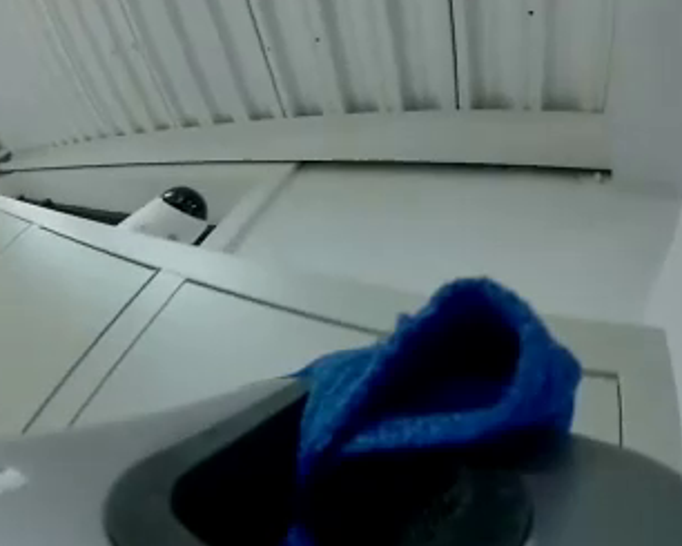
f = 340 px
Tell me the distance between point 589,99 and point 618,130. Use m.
0.161 m
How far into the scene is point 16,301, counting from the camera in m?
0.241 m from the camera.
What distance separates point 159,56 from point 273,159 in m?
Approximately 0.850 m.
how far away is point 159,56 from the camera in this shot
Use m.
The depth is 1.284 m.
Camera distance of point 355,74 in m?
I'd estimate 1.103 m.
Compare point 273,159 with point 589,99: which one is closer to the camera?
Point 589,99 is closer to the camera.
